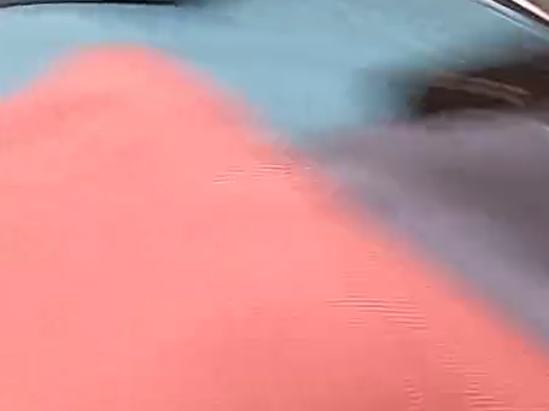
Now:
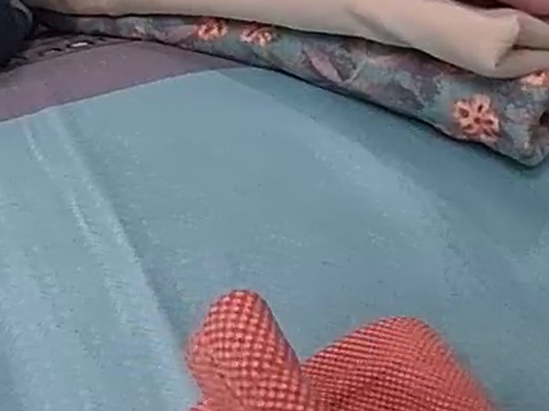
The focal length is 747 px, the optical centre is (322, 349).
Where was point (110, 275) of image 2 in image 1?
out of view
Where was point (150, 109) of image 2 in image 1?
out of view
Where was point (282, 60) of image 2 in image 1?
out of view
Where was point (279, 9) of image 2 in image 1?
out of view
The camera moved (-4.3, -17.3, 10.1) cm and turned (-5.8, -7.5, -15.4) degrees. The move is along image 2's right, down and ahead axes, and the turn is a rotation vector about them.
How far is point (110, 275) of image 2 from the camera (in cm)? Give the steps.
Match in image 1: out of view, so can't triangulate
Depth by eye ≈ 20.7 cm
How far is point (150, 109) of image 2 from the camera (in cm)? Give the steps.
Match in image 1: out of view, so can't triangulate
Depth by eye ≈ 25.4 cm
